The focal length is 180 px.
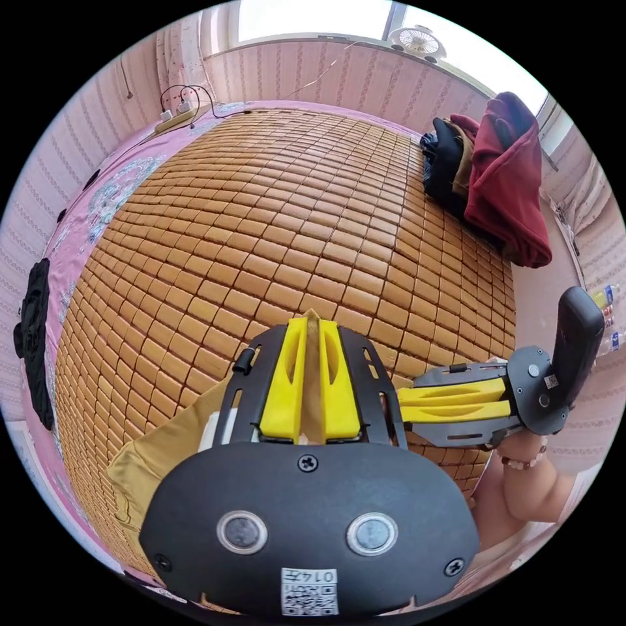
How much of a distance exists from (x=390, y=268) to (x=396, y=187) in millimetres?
156

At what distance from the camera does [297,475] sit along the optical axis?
0.04 m

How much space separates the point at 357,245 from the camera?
0.18 m

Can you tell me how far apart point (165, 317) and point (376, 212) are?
26.6 centimetres

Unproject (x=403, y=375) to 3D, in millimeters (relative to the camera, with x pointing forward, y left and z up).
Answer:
(153, -81, -51)

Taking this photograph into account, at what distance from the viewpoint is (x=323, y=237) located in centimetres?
18.2

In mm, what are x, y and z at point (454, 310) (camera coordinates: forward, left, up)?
(172, -157, 10)

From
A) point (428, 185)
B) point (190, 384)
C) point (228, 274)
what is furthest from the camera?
point (428, 185)

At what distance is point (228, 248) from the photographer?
17.4 cm

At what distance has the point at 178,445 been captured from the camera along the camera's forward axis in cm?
11.7

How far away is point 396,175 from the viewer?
229 millimetres

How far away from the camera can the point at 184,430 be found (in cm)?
12.2

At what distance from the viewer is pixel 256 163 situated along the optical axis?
0.21m

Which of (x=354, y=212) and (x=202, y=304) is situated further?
(x=354, y=212)

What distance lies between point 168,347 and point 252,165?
0.28 meters

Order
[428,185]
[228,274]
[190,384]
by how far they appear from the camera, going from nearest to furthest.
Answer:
[190,384] → [228,274] → [428,185]

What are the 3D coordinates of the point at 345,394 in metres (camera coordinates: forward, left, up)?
(0.073, -0.013, -0.032)

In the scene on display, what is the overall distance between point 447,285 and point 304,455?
0.722 feet

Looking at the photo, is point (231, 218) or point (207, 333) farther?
point (231, 218)

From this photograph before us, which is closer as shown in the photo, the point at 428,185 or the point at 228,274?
the point at 228,274

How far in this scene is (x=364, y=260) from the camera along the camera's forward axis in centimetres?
17.8

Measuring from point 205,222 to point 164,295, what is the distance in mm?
99

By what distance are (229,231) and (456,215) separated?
32.1 centimetres
